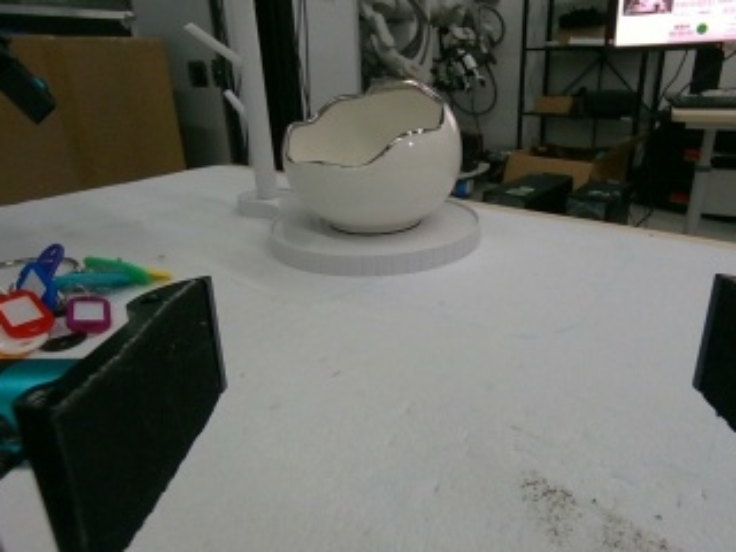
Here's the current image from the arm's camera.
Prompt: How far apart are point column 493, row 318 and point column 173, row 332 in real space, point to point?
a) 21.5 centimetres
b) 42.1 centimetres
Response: a

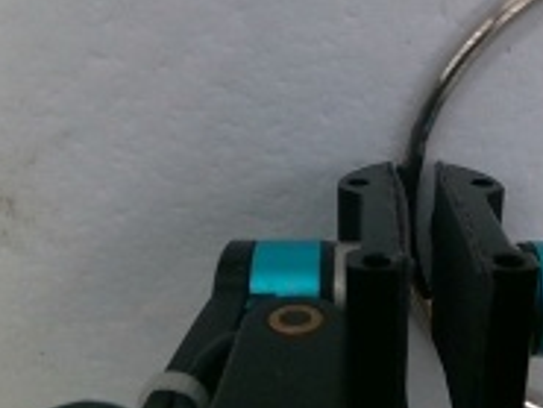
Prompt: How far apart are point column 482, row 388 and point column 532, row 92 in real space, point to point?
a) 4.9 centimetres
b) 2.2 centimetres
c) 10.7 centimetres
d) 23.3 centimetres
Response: a

